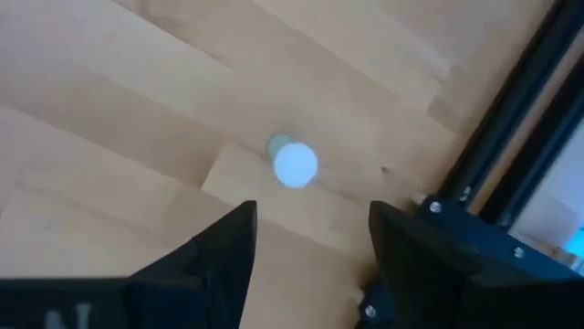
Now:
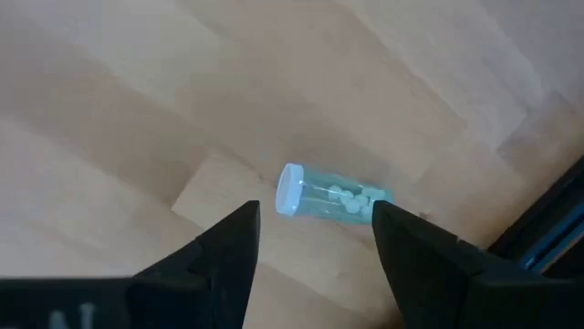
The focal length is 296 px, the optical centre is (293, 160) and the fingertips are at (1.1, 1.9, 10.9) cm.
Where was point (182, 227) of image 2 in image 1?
[208, 203]
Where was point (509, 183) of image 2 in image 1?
[441, 135]
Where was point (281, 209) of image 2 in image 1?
[279, 179]
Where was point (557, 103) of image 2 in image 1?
[457, 74]
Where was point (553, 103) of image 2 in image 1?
[456, 74]
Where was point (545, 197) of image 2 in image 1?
[469, 144]
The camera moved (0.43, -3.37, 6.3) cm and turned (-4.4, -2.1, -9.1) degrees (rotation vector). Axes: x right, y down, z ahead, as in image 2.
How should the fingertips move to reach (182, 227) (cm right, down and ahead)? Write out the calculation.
Match in image 1: (208, 203)
Lens distortion: small
Corrected for the turn = (208, 203) rotated by (4.4, 2.1, 9.1) degrees = (216, 167)
Parallax in y = 167 − 227 = -60 px
Pixels from centre = 167 − 160 = 7 px
Depth = (focal length × move down − pixels from centre × move ahead) / parallax = (296 × (-3.37) − 7 × 6.3) / (-60) = (-997.52 − 44.1) / (-60) = -1041.62 / (-60) = 17.4 cm
Right of the camera = (x − centre x) × depth / focal length = (182 − 293) × 17.4 / 296 = -6.5 cm
Down from the camera = (y − centre y) × depth / focal length = (227 − 160) × 17.4 / 296 = 3.9 cm
Offset = (right, down, depth) − fingertips = (-6.5, 3.9, 17.4) − (1.1, 1.9, 10.9) = (-7.6, 2.0, 6.5) cm
Is that point where the fingertips would close? no
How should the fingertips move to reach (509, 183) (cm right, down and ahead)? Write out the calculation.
Match in image 1: (441, 135)
Lens distortion: small
Corrected for the turn = (441, 135) rotated by (4.4, 2.1, 9.1) degrees = (460, 137)
Parallax in x = 460 − 509 = -49 px
Pixels from centre = 460 − 293 = 167 px
Depth = (focal length × move right − pixels from centre × move ahead) / parallax = (296 × 0.43 − 167 × 6.3) / (-49) = (127.28 − 1052.1) / (-49) = -924.82 / (-49) = 18.9 cm
Right of the camera ≈ 14.0 cm
Down from the camera ≈ 1.4 cm
Offset = (right, down, depth) − fingertips = (14.0, 1.4, 18.9) − (1.1, 1.9, 10.9) = (12.9, -0.5, 8.0) cm
Is that point where the fingertips would close? no
